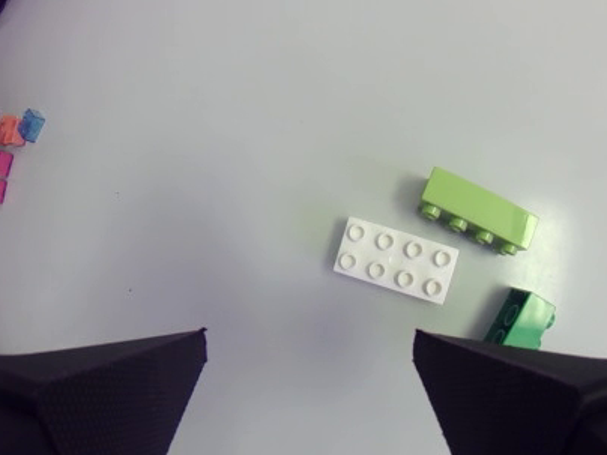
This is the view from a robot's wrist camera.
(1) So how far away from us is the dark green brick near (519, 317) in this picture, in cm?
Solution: 15 centimeters
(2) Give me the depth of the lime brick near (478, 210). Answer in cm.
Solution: 16 centimeters
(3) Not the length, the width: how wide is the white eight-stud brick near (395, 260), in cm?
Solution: 3 centimeters
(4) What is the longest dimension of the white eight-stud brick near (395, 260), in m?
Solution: 0.06 meters
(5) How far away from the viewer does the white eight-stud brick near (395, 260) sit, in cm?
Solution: 18 centimeters
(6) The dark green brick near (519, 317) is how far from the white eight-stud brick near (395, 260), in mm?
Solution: 73 millimeters
